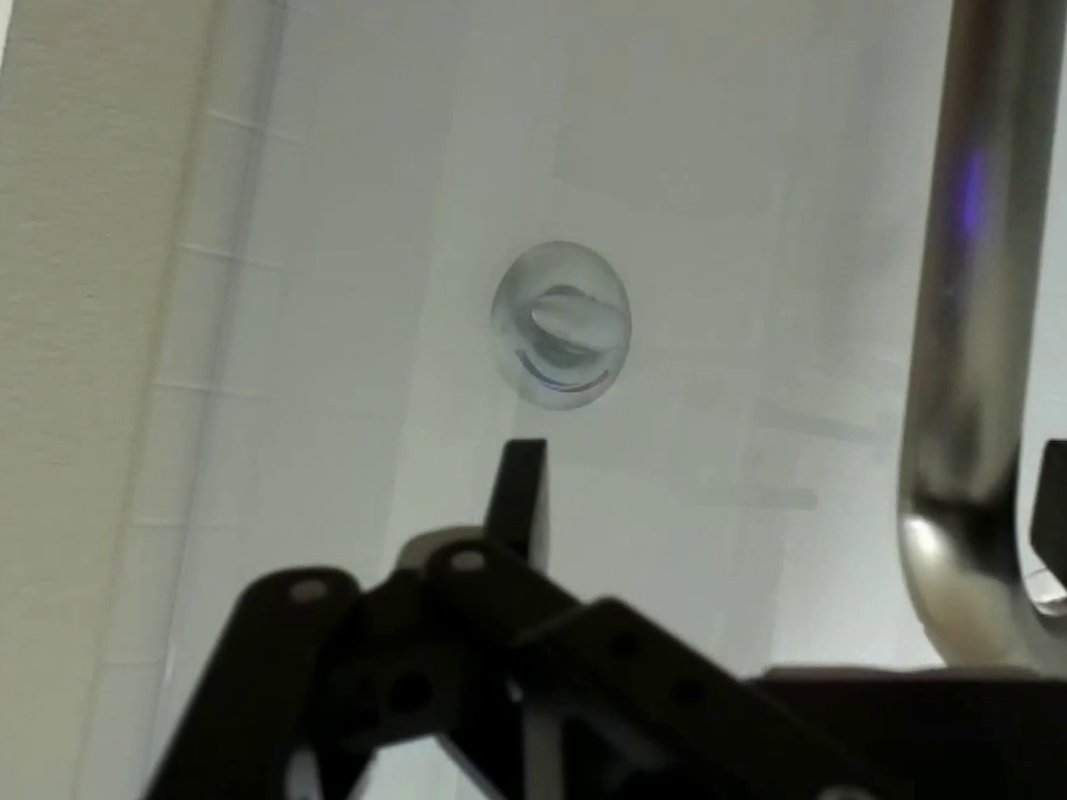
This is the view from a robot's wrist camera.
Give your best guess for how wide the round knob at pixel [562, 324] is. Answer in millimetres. 148 mm
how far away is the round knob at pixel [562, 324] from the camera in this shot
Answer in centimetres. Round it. 90 cm
